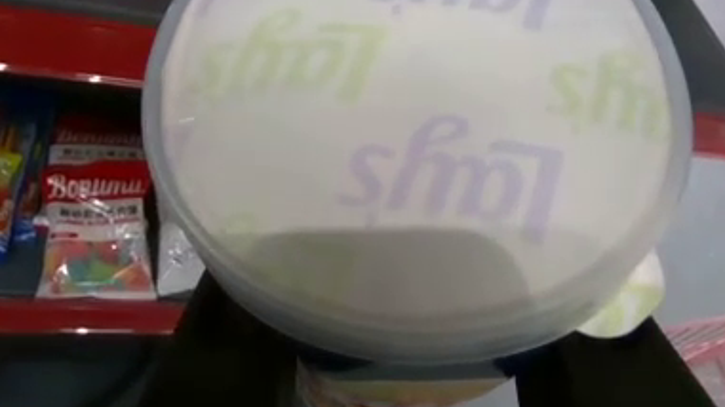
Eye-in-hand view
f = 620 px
> Estimate the true distance between the chip can @ (419, 105) and the point at (708, 248). No need to be exact.
Approximately 87 inches.
> Order the point at (716, 198) and the point at (548, 59) by distance to the camera: which is closest?
The point at (548, 59).
> What's the distance from my viewpoint to the chip can @ (419, 105)? No need to be exact.
Approximately 3 inches.
> I need to know which of the point at (708, 248) and the point at (73, 377) is farther from the camera.
The point at (708, 248).
> Which of the point at (37, 379) and the point at (50, 185) is the camera farther from?
The point at (37, 379).
> Under 18 inches from the camera, the point at (18, 299)?
No.
> How far are the point at (548, 59) and the point at (18, 299) from each other? No need to be exact.
Approximately 29 inches.
